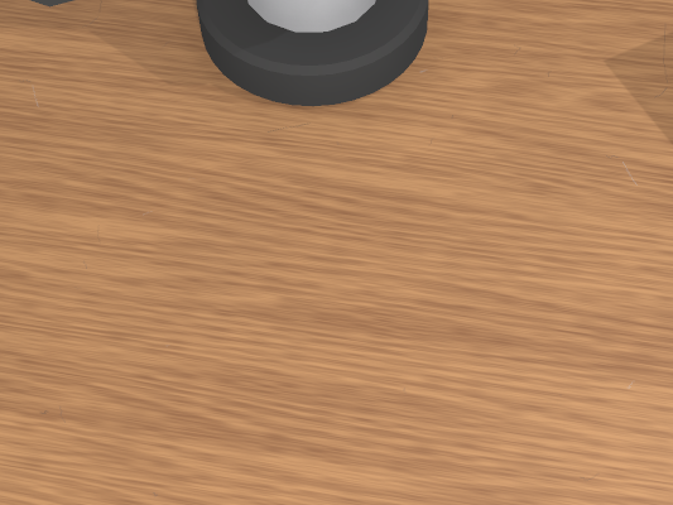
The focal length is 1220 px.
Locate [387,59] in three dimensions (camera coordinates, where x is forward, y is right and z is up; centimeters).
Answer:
(70.0, 2.9, 11.1)

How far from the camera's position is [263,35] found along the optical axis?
0.700m

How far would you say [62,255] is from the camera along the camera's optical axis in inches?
26.14

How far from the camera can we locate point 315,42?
697 mm

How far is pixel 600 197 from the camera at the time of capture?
676 millimetres

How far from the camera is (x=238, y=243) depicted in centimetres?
66.6

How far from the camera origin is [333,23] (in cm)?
69.8

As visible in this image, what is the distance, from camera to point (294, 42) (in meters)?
0.697

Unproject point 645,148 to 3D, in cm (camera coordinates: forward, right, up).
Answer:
(69.4, 17.7, 6.0)

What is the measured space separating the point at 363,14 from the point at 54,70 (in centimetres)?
19.0

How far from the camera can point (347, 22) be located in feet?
2.304

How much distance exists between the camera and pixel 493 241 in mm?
662

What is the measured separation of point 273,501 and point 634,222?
0.822 feet

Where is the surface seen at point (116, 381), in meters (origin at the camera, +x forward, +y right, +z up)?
(0.622, -0.112, -0.066)
